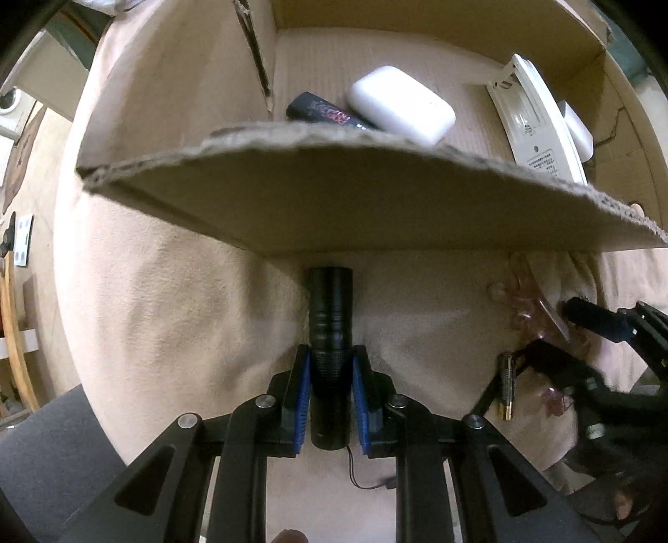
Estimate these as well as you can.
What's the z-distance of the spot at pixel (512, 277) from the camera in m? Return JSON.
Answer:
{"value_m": 0.120}
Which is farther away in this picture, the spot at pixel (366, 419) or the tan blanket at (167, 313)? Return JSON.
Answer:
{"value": "tan blanket at (167, 313)"}
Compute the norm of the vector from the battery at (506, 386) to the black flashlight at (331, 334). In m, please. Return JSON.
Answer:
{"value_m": 0.112}
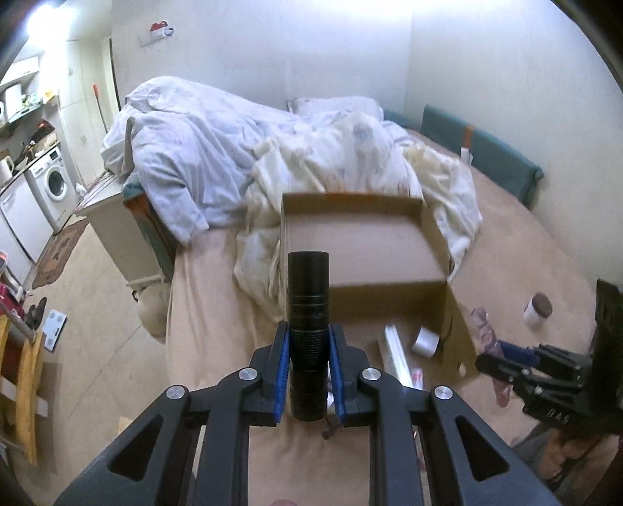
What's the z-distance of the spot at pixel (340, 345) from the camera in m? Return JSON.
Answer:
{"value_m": 0.097}
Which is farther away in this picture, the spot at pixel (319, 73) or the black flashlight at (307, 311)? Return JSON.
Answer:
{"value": "spot at pixel (319, 73)"}
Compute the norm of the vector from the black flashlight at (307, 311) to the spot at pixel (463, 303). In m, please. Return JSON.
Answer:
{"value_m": 0.475}
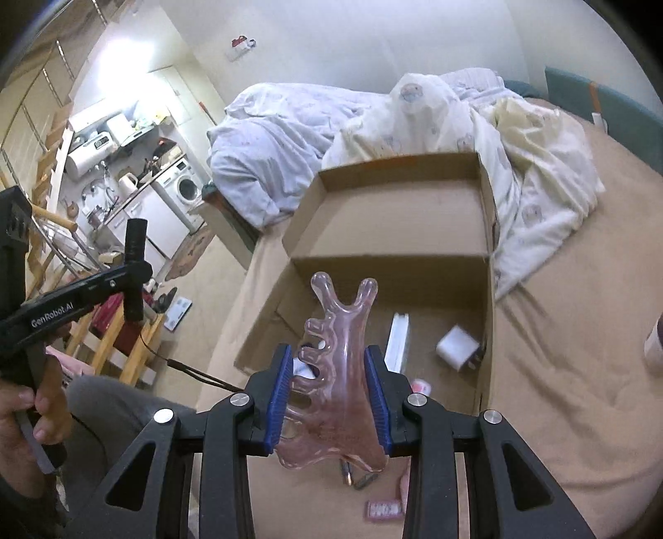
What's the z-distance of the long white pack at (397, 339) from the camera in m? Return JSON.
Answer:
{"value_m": 0.292}
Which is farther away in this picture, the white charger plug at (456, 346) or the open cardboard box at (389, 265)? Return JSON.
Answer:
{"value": "open cardboard box"}
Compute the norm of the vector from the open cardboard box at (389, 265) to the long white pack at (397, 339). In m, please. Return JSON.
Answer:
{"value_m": 0.093}
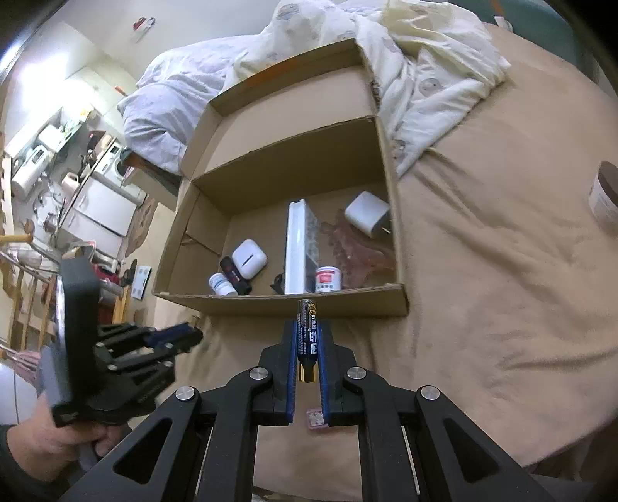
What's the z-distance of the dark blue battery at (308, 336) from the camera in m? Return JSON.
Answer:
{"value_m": 0.109}
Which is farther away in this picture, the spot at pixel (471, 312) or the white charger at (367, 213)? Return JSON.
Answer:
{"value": "white charger at (367, 213)"}
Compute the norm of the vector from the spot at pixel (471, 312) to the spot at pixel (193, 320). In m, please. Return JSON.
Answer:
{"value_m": 0.366}
